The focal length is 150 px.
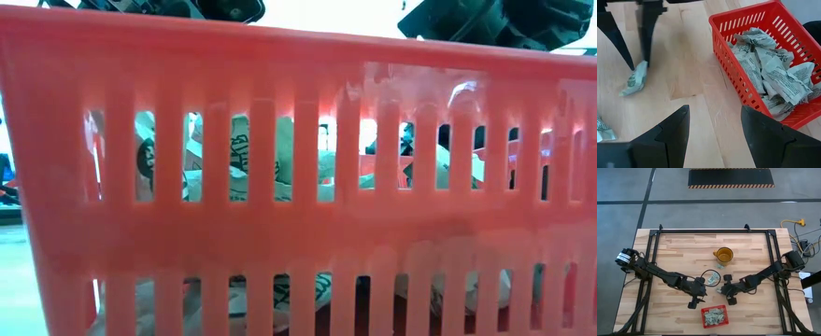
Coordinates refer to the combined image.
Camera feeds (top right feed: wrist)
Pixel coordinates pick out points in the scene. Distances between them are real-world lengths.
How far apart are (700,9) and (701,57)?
3.96 inches

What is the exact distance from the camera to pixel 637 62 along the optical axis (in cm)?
20.4

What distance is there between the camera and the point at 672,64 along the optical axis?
211 millimetres

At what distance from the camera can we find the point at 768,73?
18.0 cm

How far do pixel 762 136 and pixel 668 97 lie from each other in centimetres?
14.0

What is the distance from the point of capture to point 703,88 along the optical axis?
0.20 m

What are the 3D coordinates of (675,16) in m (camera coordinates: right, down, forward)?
(-0.056, -0.112, 0.249)

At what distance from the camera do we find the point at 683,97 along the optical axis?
0.19 m

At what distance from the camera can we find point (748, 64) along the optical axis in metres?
0.18

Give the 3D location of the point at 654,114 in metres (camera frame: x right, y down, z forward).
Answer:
(-0.066, 0.037, 0.179)

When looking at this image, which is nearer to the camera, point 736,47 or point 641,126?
point 641,126

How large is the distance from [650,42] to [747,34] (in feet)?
0.41

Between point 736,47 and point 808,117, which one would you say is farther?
point 736,47

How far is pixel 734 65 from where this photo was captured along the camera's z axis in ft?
0.55

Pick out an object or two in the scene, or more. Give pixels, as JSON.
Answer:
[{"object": "red mesh basket", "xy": [775, 61]}]

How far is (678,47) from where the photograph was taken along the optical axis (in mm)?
225

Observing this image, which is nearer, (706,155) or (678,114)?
(678,114)

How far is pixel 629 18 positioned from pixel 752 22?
0.619 feet
